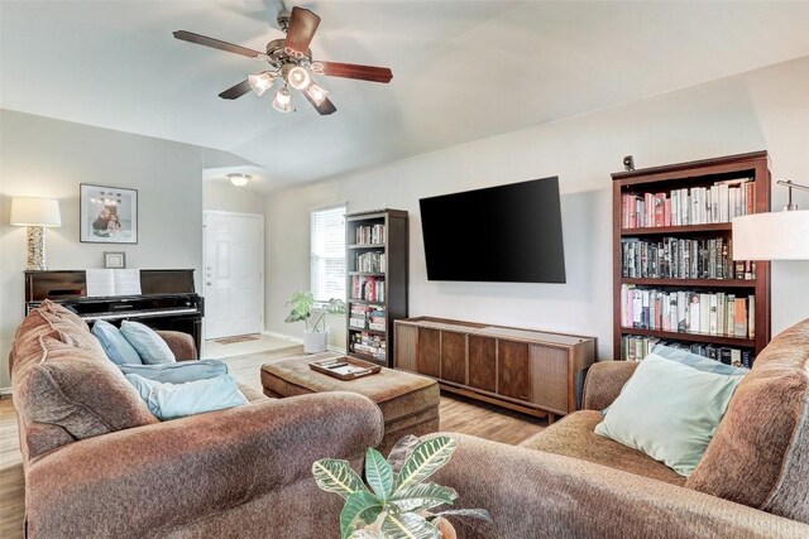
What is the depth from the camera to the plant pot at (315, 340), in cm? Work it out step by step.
Opposite edges: (303, 341), (327, 341)
True size across the line of sight ≈ 30.2 cm
Size in the image = 327 - 303 = 24 px
Focal length ≈ 420 px
Distance from the camera = focal length × true size / size in the image = 420 × 30.2 / 24 = 528.5 cm
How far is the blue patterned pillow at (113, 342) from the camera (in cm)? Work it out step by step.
Opposite edges: (96, 320), (132, 365)
True size across the line of sight ≈ 27.0 cm
Size in the image = √((132 - 96)² + (365 - 320)²) = 58 px
Distance from the camera = focal length × true size / size in the image = 420 × 27.0 / 58 = 195.5 cm
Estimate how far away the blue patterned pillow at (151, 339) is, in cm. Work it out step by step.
Opposite edges: (121, 322), (176, 362)
True size across the line of sight ≈ 34.2 cm
Size in the image = √((176 - 121)² + (362 - 322)²) = 68 px
Distance from the camera = focal length × true size / size in the image = 420 × 34.2 / 68 = 211.2 cm
